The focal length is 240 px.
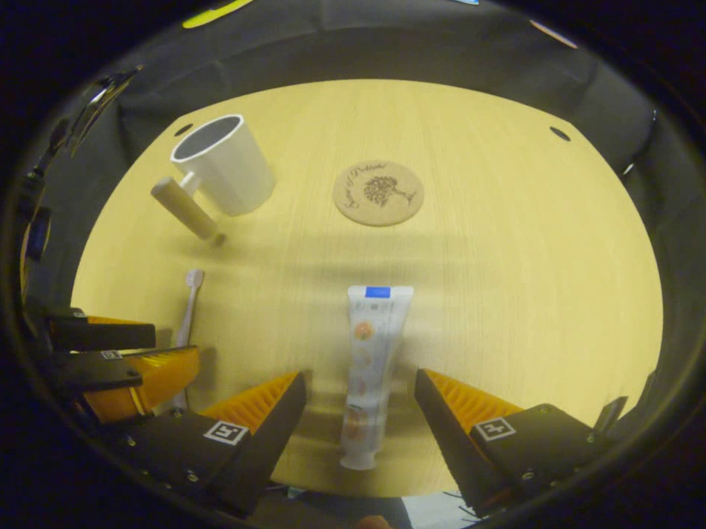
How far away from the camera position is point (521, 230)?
0.20 m

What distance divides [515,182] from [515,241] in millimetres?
99

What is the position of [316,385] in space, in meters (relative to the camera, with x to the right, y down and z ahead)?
(-0.028, 0.102, 0.156)

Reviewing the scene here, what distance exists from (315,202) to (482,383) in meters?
0.23

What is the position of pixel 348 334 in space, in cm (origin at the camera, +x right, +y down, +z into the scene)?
(-0.3, 5.9, 17.1)

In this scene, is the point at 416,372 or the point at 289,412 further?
the point at 416,372

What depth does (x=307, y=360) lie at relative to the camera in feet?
0.54

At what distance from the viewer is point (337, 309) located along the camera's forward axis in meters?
0.18

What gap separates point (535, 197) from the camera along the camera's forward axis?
212 mm

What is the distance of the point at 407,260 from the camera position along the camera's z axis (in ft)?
0.63

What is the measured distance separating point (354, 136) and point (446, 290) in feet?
0.79

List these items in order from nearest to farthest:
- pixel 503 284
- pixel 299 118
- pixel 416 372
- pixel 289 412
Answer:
pixel 289 412 → pixel 416 372 → pixel 503 284 → pixel 299 118

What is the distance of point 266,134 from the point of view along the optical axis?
29.2 centimetres

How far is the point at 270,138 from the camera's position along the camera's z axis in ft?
0.94

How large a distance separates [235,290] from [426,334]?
164 millimetres

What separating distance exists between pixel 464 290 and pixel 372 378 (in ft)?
0.35

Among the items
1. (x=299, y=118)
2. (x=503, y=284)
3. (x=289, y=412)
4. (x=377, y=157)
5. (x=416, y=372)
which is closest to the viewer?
(x=289, y=412)

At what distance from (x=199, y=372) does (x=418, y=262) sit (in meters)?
0.22

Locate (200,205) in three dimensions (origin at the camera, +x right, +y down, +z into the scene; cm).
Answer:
(-18.4, -8.2, 23.7)

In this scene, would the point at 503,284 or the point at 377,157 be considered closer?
the point at 503,284

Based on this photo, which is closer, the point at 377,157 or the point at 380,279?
the point at 380,279

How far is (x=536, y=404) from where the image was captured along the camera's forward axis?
12.8 cm

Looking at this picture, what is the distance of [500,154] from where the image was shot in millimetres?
245
